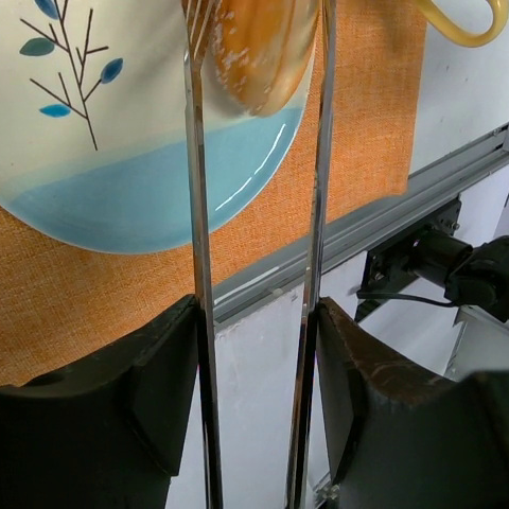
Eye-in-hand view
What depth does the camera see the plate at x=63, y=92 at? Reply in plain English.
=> Judging by eye, the plate is 18.6 centimetres from the camera.
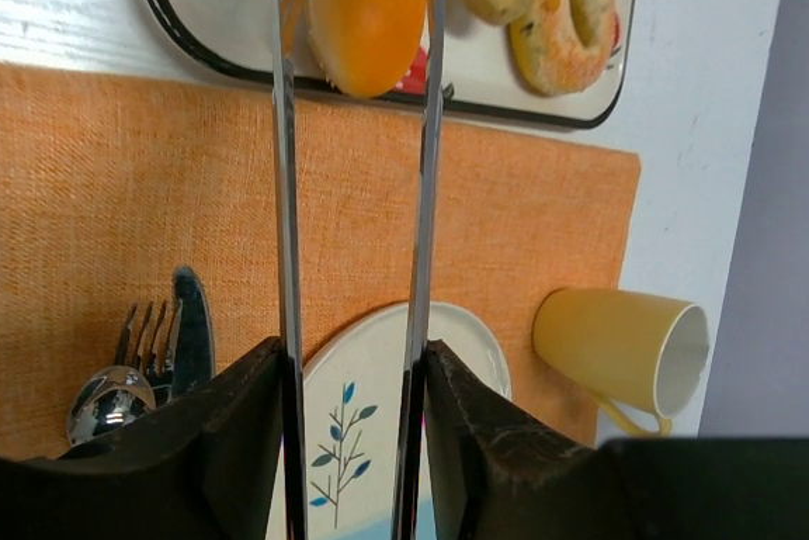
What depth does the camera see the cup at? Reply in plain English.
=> Judging by eye, the cup is 35.6 centimetres from the camera.
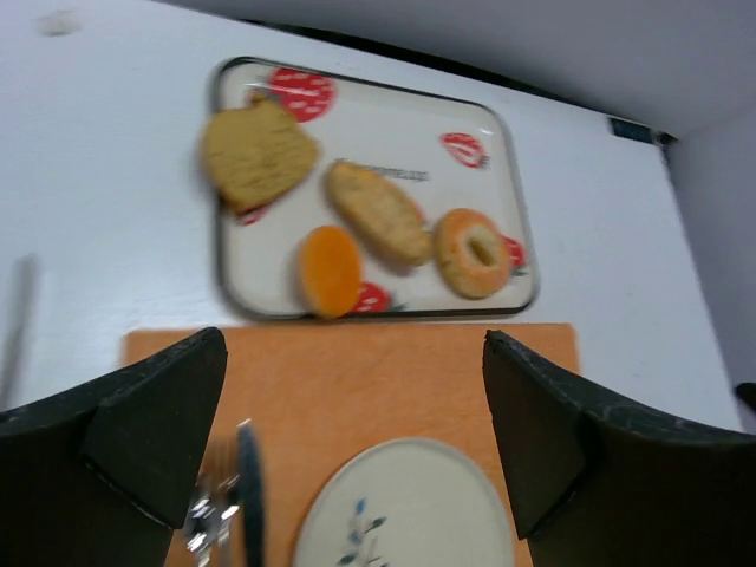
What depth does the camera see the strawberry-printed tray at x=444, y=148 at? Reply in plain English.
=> Judging by eye, the strawberry-printed tray is 54.3 centimetres from the camera.
